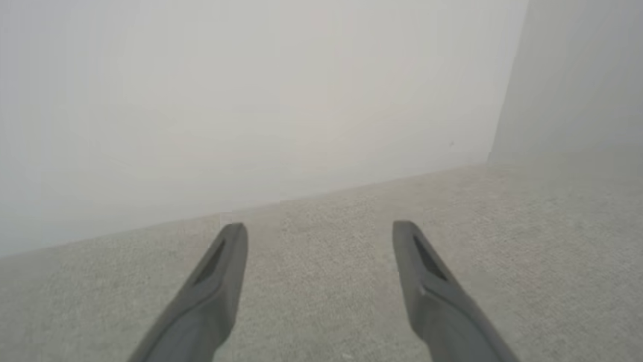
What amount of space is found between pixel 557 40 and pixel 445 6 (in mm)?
286

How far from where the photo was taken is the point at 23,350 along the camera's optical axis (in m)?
0.188

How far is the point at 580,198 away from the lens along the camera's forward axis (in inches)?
12.71

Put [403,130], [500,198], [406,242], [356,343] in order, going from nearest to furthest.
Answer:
[406,242]
[356,343]
[500,198]
[403,130]

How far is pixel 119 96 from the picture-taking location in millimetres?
415

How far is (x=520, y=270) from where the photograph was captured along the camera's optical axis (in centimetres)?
23.4

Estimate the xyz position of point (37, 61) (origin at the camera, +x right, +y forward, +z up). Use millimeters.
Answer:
(-292, 370, 123)

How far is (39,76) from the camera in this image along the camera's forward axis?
0.376 meters

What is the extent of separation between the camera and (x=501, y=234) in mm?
270

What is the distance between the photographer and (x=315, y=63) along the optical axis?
49.3 centimetres

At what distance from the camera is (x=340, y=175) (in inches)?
23.05

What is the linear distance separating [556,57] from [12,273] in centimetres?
85.0

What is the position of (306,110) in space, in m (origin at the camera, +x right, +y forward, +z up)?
(-0.021, 0.515, 0.100)

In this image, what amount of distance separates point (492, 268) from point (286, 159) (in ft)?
1.148

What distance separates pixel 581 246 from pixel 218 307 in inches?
10.76

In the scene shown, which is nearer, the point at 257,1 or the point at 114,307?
the point at 114,307

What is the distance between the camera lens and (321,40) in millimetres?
484

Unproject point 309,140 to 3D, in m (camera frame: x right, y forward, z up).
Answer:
(-0.017, 0.537, 0.060)

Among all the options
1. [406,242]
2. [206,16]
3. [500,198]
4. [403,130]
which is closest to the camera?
[406,242]

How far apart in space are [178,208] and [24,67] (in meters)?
0.229

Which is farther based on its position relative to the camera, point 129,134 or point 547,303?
point 129,134

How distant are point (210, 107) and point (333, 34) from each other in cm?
19.0

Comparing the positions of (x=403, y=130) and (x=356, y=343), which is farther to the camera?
(x=403, y=130)
